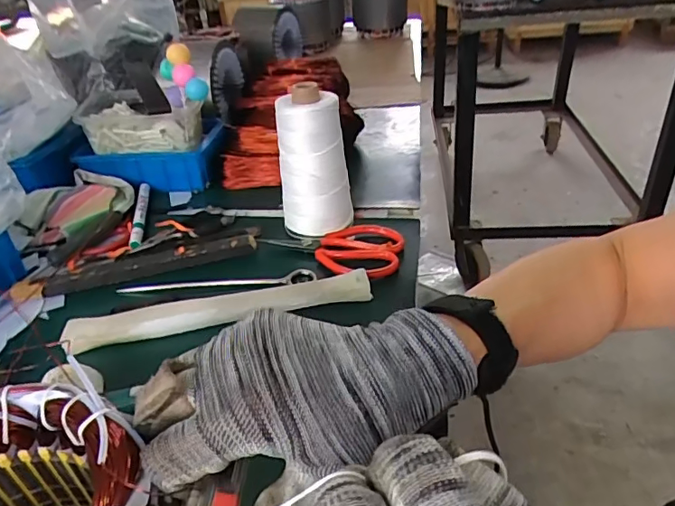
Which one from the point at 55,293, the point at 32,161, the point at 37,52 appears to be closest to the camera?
the point at 55,293

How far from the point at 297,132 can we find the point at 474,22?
981mm

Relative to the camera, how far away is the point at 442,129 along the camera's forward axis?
2223 millimetres

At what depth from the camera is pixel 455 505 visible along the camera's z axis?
0.137 m

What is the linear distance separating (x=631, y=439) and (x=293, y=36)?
119.0 centimetres

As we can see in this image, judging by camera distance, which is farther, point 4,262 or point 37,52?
point 37,52

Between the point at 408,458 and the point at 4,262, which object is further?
the point at 4,262

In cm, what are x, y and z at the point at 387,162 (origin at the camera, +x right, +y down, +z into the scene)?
(7.7, -14.1, 79.8)

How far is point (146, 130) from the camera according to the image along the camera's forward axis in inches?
27.89

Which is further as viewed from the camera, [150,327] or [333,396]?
[150,327]

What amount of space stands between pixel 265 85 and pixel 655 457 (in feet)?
3.607

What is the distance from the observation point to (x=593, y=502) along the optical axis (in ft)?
3.316

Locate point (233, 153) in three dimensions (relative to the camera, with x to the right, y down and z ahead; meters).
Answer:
(-0.149, -0.143, 0.741)

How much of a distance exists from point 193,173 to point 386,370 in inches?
22.08

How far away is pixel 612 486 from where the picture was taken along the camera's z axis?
106.4cm

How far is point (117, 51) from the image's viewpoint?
711 millimetres

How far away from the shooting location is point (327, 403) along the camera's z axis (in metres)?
0.212

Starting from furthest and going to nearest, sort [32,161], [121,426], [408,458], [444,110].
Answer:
[444,110] → [32,161] → [121,426] → [408,458]

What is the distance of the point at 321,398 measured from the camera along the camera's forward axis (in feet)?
0.696

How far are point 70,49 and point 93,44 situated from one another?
0.059 m

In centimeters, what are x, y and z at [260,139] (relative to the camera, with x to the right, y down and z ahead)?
(-11.2, -16.5, 75.1)

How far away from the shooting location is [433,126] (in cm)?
218.0

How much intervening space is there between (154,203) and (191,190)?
0.176 ft
